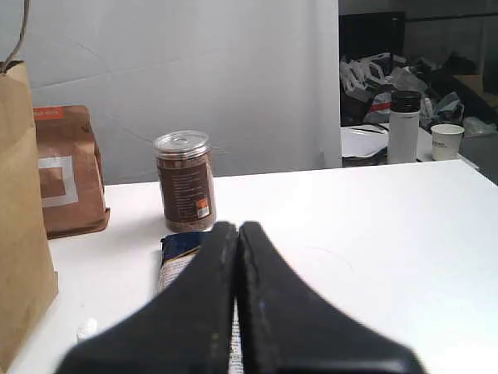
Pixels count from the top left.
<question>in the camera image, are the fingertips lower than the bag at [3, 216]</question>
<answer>Yes.</answer>
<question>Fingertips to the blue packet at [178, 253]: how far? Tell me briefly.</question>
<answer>I'd put it at 37.7 cm.</answer>
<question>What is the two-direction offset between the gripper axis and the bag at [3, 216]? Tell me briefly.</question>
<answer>Shift 17.7 cm left and 8.2 cm down.</answer>
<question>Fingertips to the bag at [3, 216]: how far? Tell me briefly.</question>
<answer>I'd put it at 27.1 cm.</answer>
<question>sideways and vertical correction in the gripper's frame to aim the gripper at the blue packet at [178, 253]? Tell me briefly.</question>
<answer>Move the gripper 6.0 cm left and 20.0 cm down.</answer>
